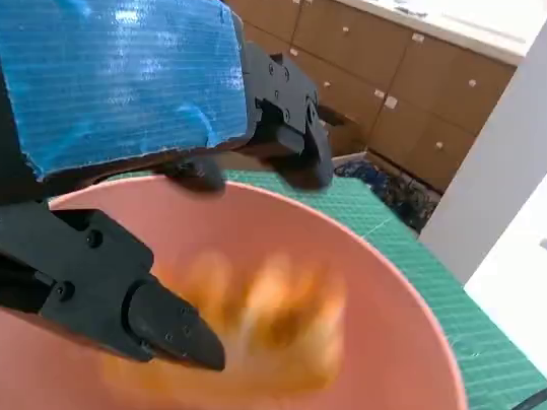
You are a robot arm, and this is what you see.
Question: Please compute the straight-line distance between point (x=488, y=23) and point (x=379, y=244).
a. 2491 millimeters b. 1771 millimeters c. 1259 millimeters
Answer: b

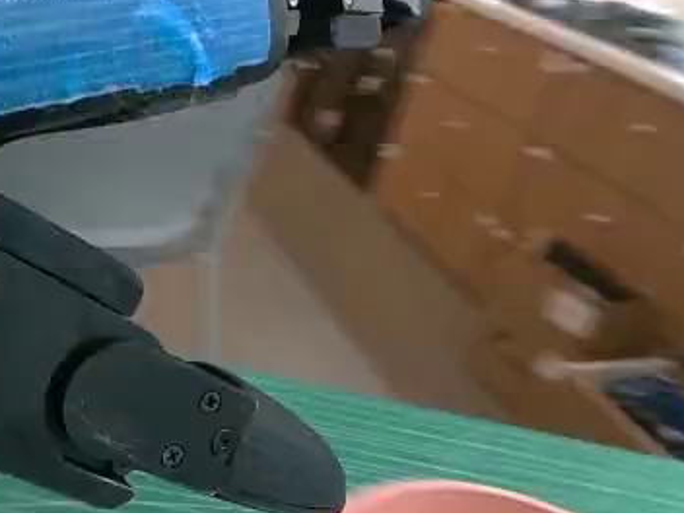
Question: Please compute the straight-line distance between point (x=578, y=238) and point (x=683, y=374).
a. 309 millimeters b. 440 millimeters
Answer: b

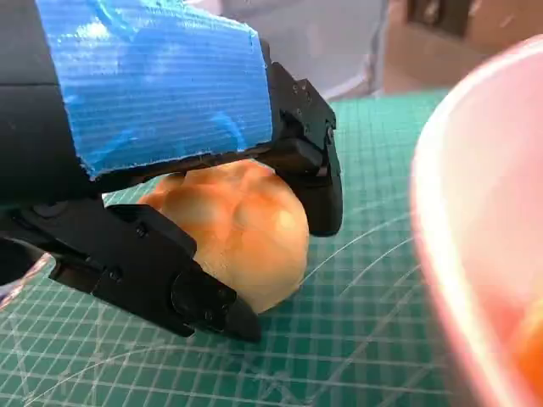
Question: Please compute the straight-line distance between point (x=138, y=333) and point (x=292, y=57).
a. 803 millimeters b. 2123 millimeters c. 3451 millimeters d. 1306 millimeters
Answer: a

